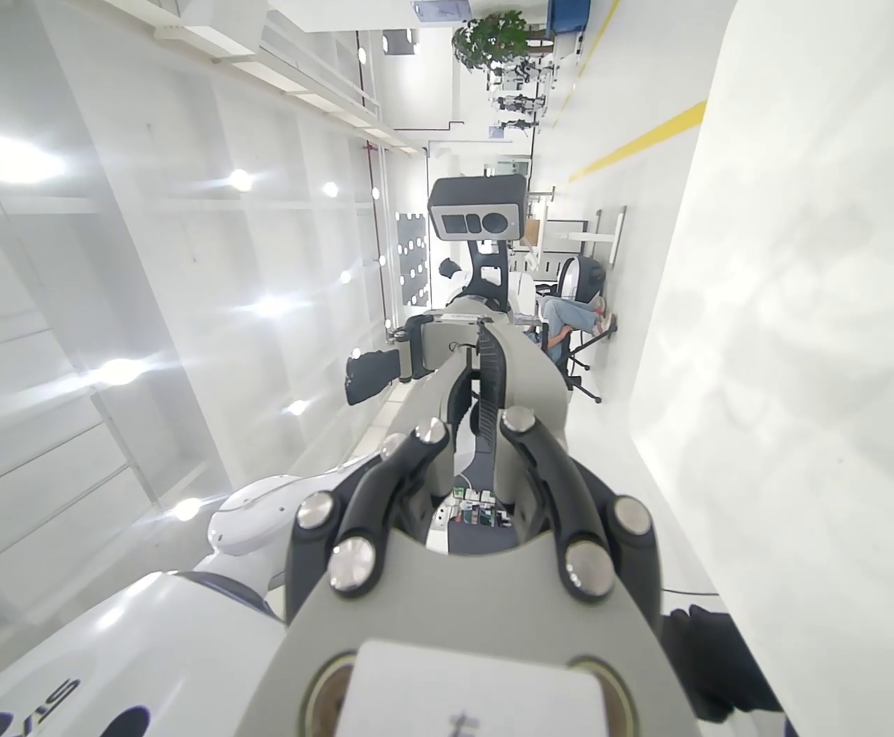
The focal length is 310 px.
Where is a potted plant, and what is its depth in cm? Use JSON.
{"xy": [498, 37], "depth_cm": 430.6}
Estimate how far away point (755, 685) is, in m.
0.56
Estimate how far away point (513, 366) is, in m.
0.10
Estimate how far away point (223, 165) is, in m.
4.18
